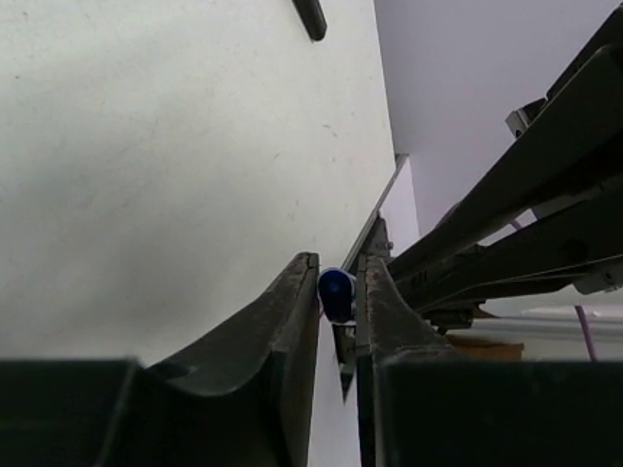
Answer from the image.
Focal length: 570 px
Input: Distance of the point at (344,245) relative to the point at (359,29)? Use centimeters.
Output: approx. 25.2 cm
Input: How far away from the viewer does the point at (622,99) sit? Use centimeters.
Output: approx. 13.8 cm
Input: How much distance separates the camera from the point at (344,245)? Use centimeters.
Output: approx. 60.1 cm
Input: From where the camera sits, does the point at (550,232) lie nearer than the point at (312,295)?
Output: no
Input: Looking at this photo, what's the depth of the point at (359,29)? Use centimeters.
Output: approx. 64.3 cm
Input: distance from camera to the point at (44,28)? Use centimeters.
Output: approx. 24.4 cm
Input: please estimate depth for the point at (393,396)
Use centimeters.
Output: approx. 4.2 cm
